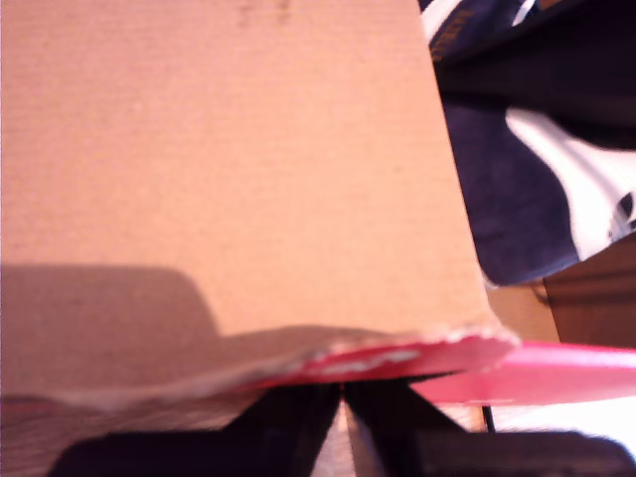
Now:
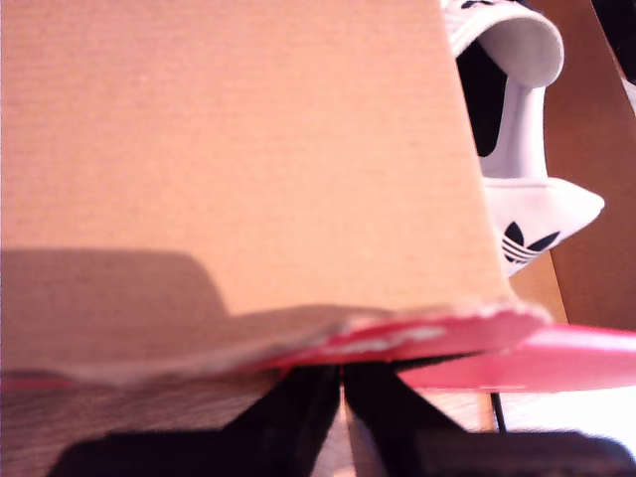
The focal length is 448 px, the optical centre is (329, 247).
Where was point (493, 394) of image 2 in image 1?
[484, 407]
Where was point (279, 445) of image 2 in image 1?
on the gripper
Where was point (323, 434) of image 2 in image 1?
on the gripper
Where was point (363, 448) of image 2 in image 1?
on the gripper
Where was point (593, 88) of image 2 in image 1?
hidden
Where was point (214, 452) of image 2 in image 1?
on the gripper
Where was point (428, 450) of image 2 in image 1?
on the gripper
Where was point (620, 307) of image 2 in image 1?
[608, 320]
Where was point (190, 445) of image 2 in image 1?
on the gripper
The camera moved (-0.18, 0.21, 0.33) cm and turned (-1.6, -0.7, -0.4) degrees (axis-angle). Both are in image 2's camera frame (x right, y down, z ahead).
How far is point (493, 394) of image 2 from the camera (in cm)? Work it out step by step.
In image 1: (484, 407)
Lens distortion: small
Without the rotation = (484, 407) rotated by (1.6, 0.7, 0.4) degrees = (488, 395)
Shift in x = 488 - 493 = -5 px, too small to triangulate
Estimated depth ~ 25.6 cm
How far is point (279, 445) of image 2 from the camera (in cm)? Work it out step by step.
In image 1: it moves with the camera, so can't triangulate
Estimated depth ~ 6.3 cm
